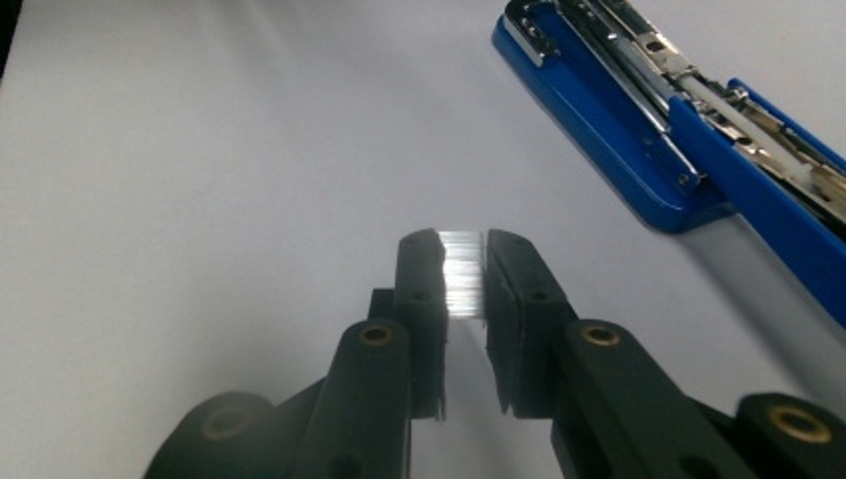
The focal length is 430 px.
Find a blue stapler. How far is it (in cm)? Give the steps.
Location: (701, 152)
Endpoints: (641, 217), (734, 80)
Size in the image = √((734 − 641)² + (217 − 80)²) = 166 px
Real size ≈ 5.2 cm
Depth = focal length × real size / size in the image = 430 × 5.2 / 166 = 13.5 cm
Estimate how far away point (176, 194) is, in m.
0.171
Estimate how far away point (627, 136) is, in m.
0.157
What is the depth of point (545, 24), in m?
0.187
